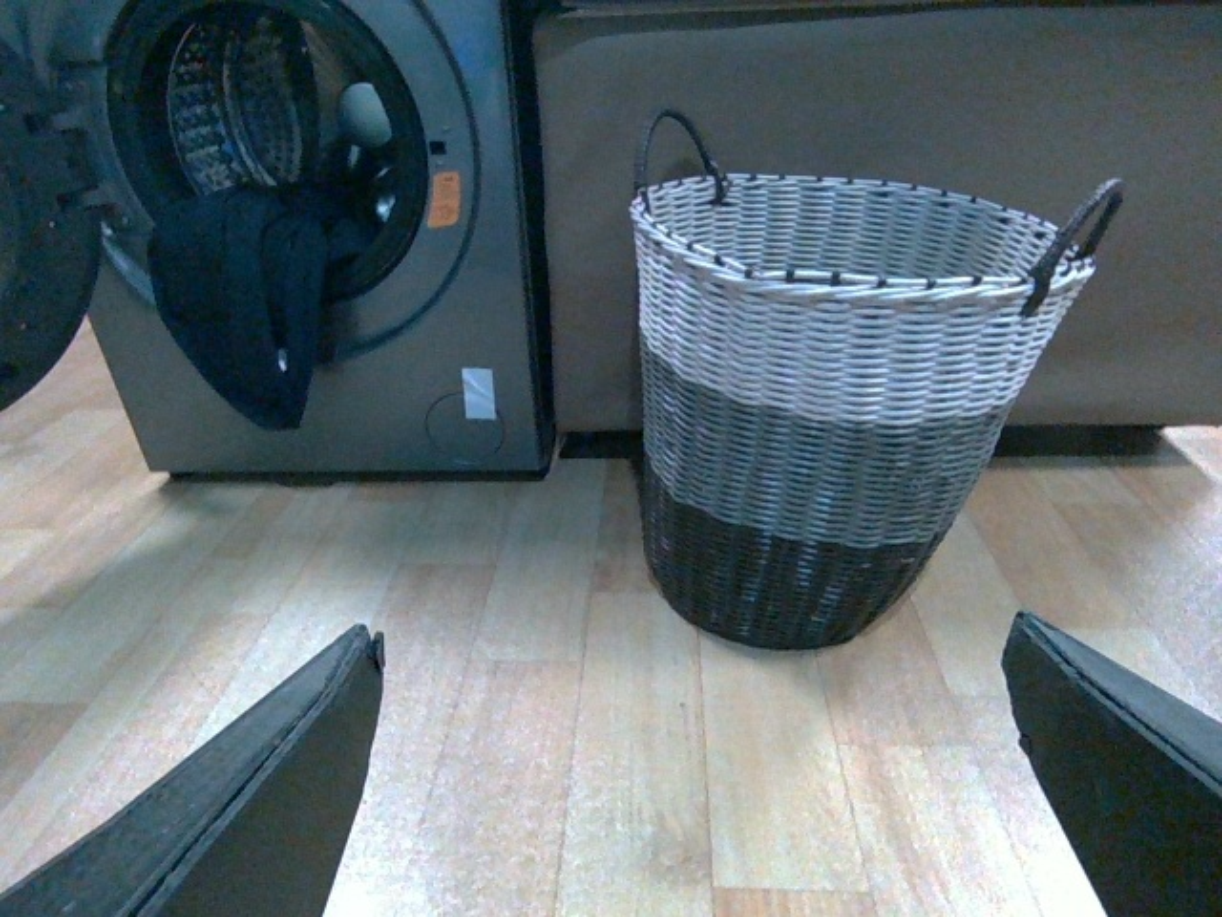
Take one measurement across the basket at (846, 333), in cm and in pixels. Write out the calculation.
True span ≈ 53.6 cm
Opposite edges: (805, 647), (879, 183)
Span in pixels = √((879 - 805)² + (647 - 183)²) = 470 px
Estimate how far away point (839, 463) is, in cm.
69.4
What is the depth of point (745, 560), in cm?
78.6
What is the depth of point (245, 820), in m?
0.071
